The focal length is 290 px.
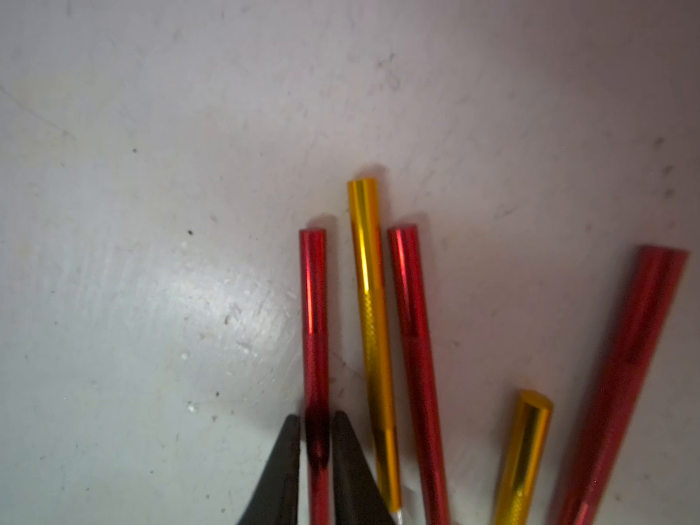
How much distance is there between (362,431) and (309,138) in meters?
0.086

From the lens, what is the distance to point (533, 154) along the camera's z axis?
7.8 cm

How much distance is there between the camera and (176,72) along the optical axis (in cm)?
7.6

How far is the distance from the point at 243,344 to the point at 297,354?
1.8 centimetres

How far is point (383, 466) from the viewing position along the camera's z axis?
0.091 metres

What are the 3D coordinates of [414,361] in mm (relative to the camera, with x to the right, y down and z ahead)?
(18, 26, 85)

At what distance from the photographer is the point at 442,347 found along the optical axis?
3.57 inches

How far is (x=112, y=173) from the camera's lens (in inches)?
3.25

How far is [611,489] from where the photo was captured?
3.90 inches

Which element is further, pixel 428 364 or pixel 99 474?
pixel 99 474

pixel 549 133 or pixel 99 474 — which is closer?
pixel 549 133

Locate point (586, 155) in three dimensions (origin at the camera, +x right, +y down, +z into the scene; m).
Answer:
(0.057, -0.024, 0.078)

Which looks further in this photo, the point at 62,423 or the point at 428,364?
the point at 62,423

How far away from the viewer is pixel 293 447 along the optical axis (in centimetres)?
7.9

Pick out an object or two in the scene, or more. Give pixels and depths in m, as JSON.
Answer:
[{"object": "red knife", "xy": [313, 318], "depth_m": 0.084}]

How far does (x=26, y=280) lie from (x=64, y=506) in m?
0.097

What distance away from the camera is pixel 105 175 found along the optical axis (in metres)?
0.083

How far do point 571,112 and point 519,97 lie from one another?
13mm
